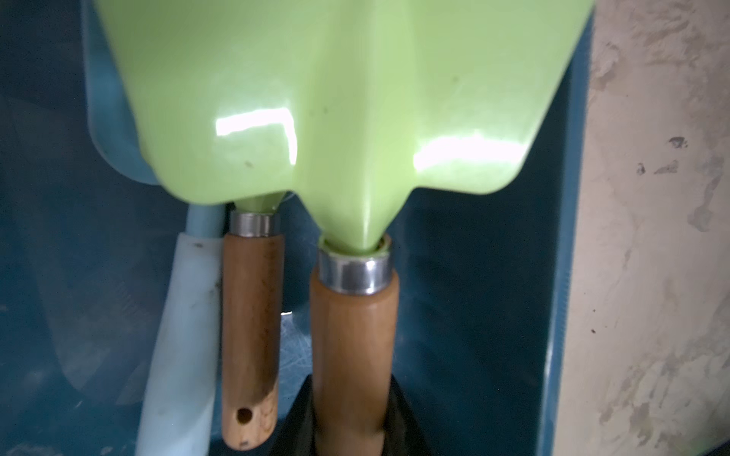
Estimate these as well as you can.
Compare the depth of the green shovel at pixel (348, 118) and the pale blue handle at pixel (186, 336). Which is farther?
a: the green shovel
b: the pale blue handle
b
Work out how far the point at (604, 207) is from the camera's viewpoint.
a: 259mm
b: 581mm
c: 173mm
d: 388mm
c
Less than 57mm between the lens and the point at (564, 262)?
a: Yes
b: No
b
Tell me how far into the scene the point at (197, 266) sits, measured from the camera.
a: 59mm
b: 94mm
b
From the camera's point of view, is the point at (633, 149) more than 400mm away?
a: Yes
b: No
b
